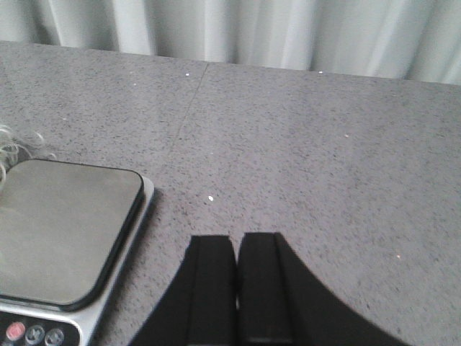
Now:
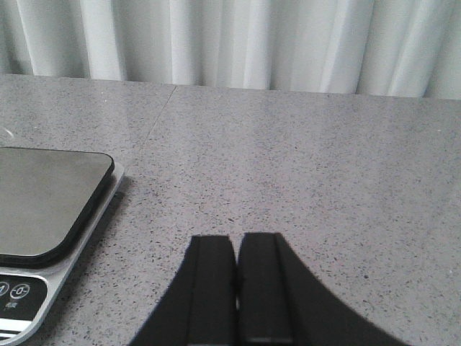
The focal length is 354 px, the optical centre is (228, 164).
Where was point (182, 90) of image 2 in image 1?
[215, 70]
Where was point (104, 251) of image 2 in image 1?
[134, 283]
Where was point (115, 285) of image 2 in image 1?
hidden
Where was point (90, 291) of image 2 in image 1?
[120, 330]
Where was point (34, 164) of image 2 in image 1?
[64, 183]
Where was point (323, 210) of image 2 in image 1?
[358, 243]
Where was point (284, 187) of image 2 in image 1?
[319, 210]
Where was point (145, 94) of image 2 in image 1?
[176, 76]
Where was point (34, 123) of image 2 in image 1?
[63, 113]
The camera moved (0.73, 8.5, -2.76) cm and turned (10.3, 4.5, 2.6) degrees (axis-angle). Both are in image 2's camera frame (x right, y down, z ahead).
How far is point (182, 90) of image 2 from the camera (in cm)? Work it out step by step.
Same point in image 1: (215, 70)
Lens distortion: small
Corrected for the turn = (215, 70) rotated by (-10.3, -4.5, -2.6) degrees = (185, 137)
Parallax in y = 137 − 90 = 47 px
Pixels from centre = 137 − 164 = -27 px
Depth = (focal length × move down − pixels from centre × move ahead) ÷ parallax = (354 × 8.5 − (-27) × (-2.76)) ÷ 47 = (3009 − 74.52) ÷ 47 = 2934.48 ÷ 47 = 62.4 cm
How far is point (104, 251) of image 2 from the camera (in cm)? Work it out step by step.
Same point in image 1: (134, 283)
Lens distortion: small
Corrected for the turn = (134, 283) rotated by (-10.3, -4.5, -2.6) degrees = (102, 369)
Parallax in y = 369 − 251 = 118 px
Pixels from centre = 369 − 164 = 205 px
Depth = (focal length × move down − pixels from centre × move ahead) ÷ parallax = (354 × 8.5 − 205 × (-2.76)) ÷ 118 = (3009 − (-565.8)) ÷ 118 = 3574.8 ÷ 118 = 30.3 cm
